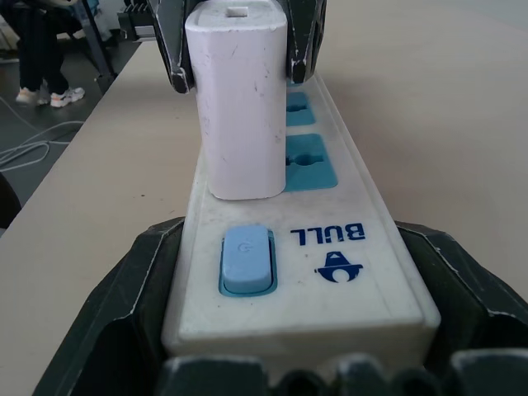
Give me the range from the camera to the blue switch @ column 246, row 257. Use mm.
Looking through the camera, the blue switch @ column 246, row 257 is about 72 millimetres away.
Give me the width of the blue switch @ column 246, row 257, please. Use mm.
Width-wise, the blue switch @ column 246, row 257 comes in at 11 millimetres.
